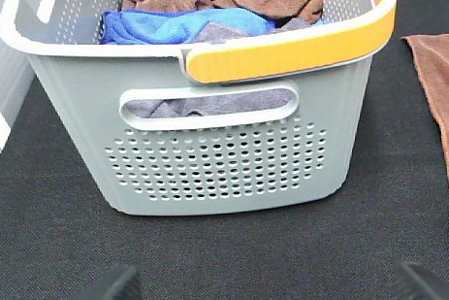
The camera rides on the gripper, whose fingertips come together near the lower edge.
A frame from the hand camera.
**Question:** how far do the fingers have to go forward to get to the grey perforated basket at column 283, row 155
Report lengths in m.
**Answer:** 0.265 m

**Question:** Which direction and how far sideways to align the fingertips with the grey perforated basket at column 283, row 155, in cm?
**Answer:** 2.0 cm right

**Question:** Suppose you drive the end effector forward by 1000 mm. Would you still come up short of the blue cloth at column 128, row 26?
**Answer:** no

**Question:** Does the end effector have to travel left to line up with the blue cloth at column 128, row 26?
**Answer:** yes

